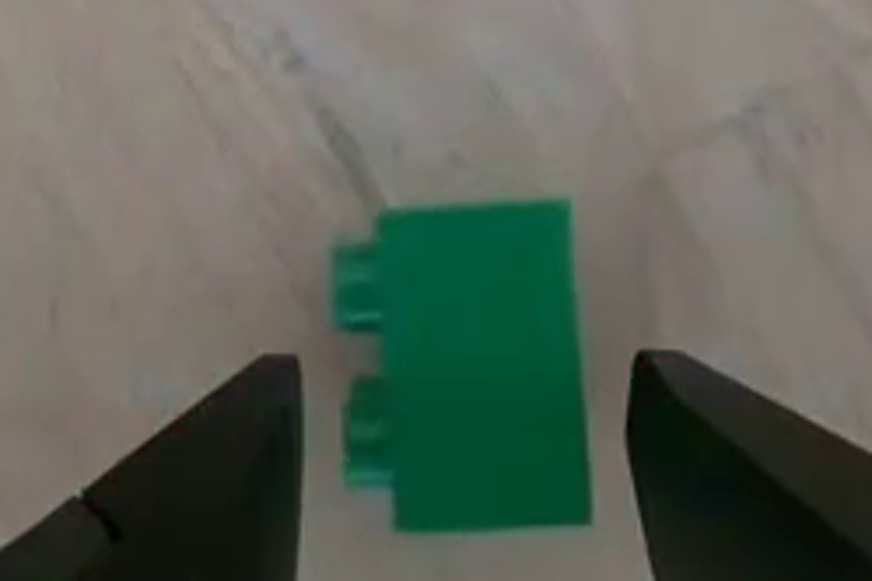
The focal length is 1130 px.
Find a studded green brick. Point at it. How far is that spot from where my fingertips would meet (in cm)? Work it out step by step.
Where the fingertips would meet: at (465, 395), depth ~ 10.9 cm
Studded green brick: at (464, 362), depth ~ 12.1 cm
Forward = object depth - fingertip depth = 12.1 - 10.9 = 1.2 cm
Right of the fingertips ~ 0.1 cm
Down from the fingertips ~ -0.1 cm
Total distance = sqrt(forward**2 + right**2 + down**2) = sqrt(1.2**2 + 0.1**2 + (-0.1)**2) = 1.2 cm
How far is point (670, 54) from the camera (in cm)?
13.9
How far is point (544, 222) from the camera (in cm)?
12.2
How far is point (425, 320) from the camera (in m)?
0.122
